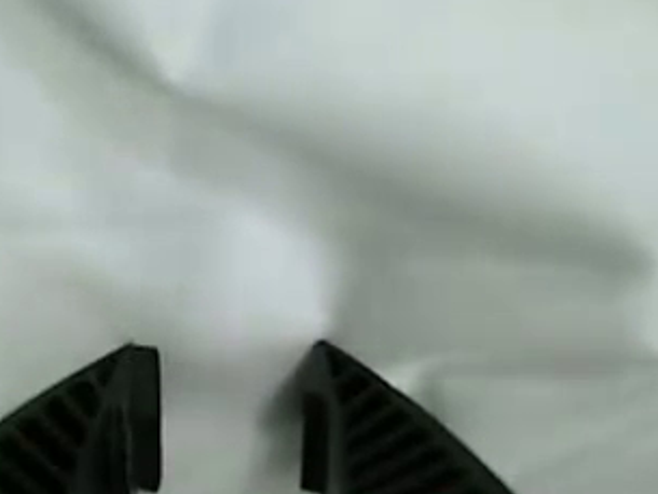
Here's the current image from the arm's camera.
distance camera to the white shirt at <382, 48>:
12.1 centimetres.
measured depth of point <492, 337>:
13.4 centimetres.
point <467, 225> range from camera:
12.9 centimetres.
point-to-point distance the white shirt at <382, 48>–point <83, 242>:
5.3 centimetres.
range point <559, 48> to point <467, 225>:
2.4 centimetres.
